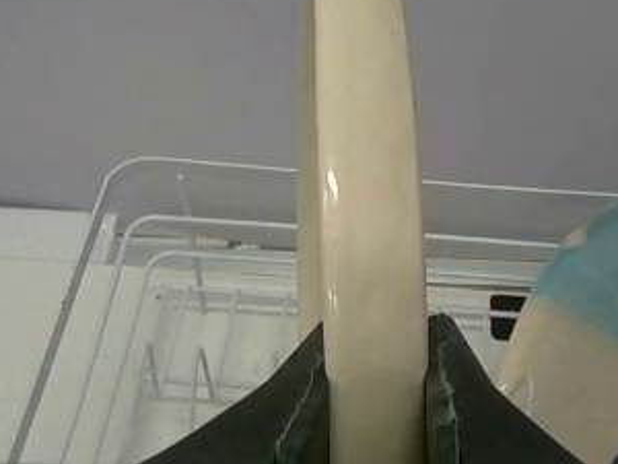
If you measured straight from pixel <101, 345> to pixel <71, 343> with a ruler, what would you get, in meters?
Just about 0.018 meters.

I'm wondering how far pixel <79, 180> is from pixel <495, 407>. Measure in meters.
I get 0.493 meters.

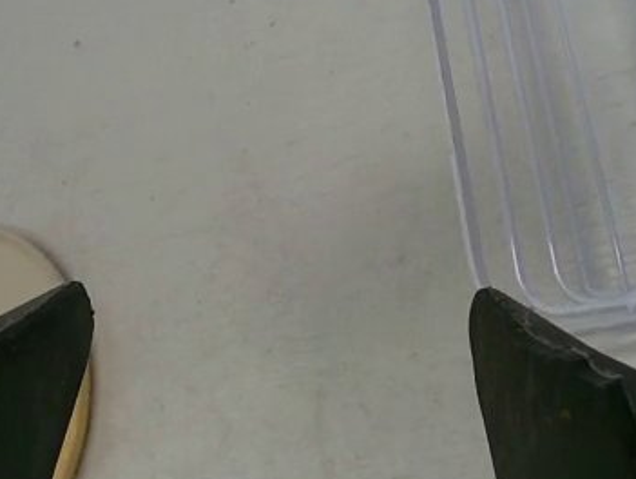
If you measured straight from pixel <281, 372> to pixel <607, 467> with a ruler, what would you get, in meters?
Just about 0.267 meters.

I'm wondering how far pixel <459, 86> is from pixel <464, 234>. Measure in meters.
I get 0.069 meters.

